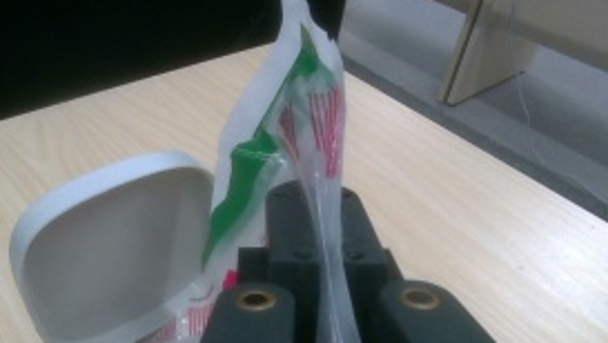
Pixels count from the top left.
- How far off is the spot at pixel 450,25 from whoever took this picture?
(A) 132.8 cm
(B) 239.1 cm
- B
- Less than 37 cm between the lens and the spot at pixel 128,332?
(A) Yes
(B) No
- A
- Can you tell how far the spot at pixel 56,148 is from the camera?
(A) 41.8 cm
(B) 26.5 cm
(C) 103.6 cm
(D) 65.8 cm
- A
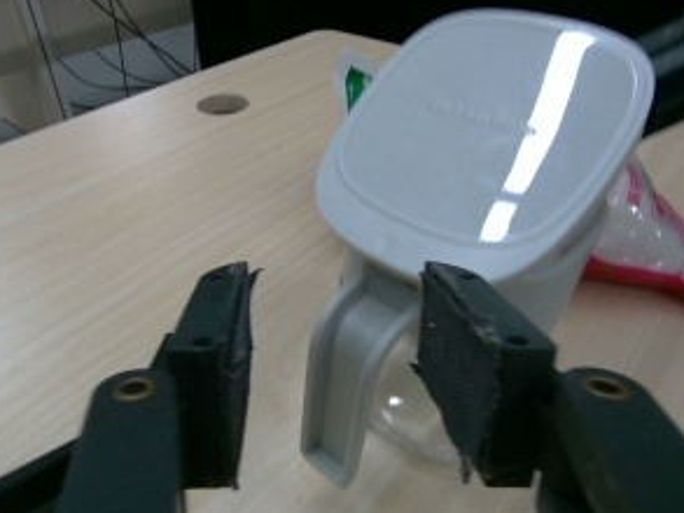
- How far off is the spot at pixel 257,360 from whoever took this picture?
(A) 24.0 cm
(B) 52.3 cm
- A
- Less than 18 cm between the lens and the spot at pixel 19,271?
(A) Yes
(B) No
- B
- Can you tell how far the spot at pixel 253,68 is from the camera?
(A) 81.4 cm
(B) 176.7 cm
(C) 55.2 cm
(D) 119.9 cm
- C
